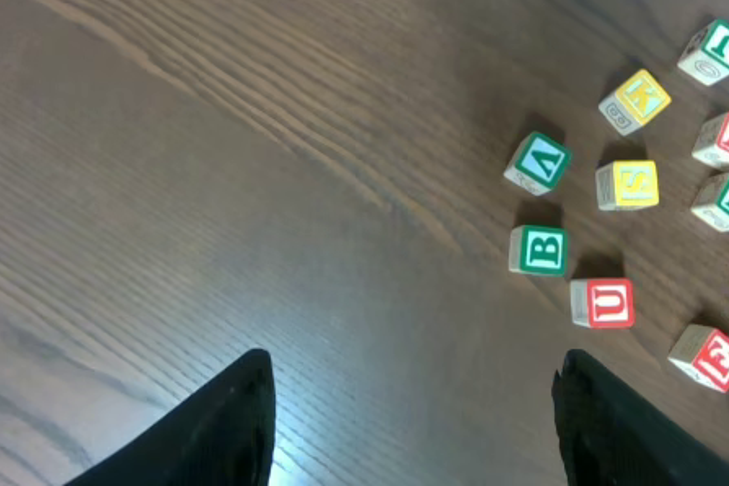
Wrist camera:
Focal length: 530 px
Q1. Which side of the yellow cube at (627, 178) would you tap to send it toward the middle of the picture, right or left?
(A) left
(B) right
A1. B

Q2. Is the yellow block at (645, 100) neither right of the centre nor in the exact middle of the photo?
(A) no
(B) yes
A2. A

